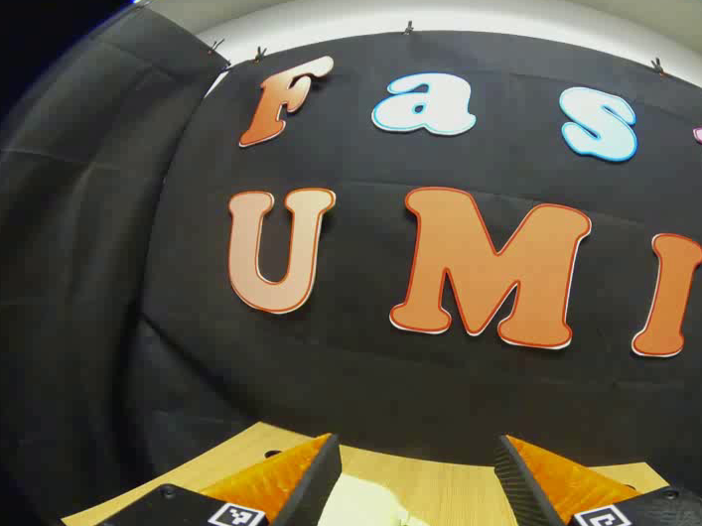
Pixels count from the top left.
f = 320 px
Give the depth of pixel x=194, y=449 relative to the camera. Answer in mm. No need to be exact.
793 mm.

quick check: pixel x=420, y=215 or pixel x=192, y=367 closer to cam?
Pixel x=420, y=215.

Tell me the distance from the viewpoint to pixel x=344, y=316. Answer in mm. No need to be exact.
678 mm.

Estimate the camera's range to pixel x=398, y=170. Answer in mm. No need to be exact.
641 mm.

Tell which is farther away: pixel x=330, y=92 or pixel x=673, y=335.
Pixel x=330, y=92.

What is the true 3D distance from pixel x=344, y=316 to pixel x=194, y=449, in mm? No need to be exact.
770 mm.

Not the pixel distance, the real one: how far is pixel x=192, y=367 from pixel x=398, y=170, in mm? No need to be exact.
859 mm.

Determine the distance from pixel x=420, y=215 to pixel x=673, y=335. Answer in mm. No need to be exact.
660 mm.

